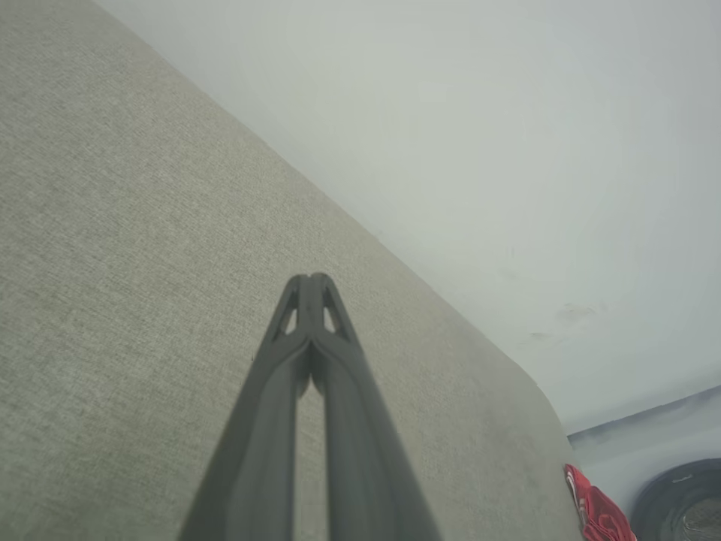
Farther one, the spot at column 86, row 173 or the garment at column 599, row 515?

The garment at column 599, row 515

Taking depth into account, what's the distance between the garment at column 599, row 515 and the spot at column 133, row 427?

22.9 in

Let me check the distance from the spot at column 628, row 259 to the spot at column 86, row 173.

35.2 in

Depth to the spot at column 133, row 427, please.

6.1 in

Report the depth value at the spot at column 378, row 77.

21.3 in

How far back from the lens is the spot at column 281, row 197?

14.1 in

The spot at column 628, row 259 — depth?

30.2 in

